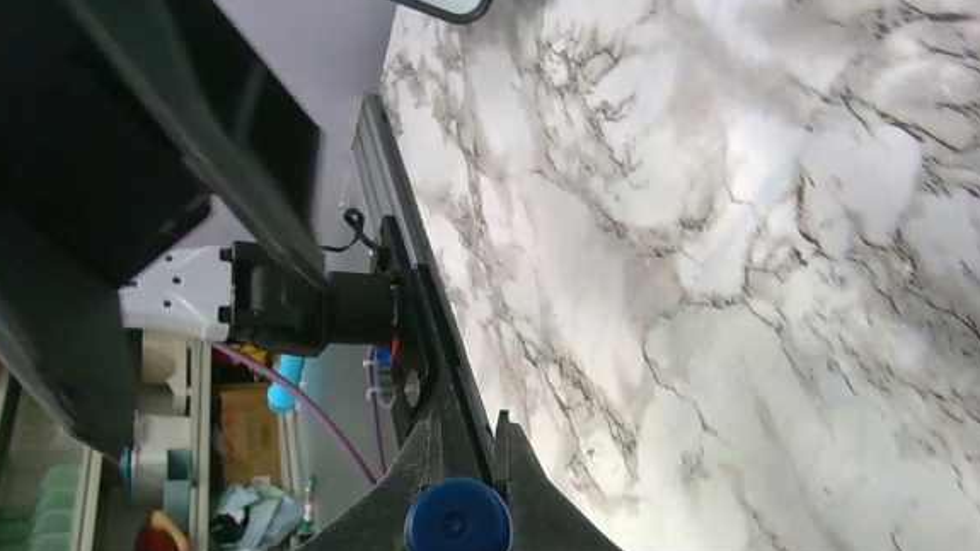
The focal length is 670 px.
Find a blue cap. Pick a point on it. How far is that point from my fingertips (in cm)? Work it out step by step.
Where the fingertips would meet: at (476, 433), depth ≈ 14.9 cm
Blue cap: at (459, 533), depth ≈ 8.5 cm
Forward = object depth − fingertip depth = 8.5 − 14.9 = -6.4 cm
Right of the fingertips ≈ 0.0 cm
Down from the fingertips ≈ 0.4 cm
Distance = √(forward² + right² + down²) = √((-6.4)² + 0.0² + 0.4²) = 6.4 cm
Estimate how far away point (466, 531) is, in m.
0.09
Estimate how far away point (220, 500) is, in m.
2.23
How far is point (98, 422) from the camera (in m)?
0.13
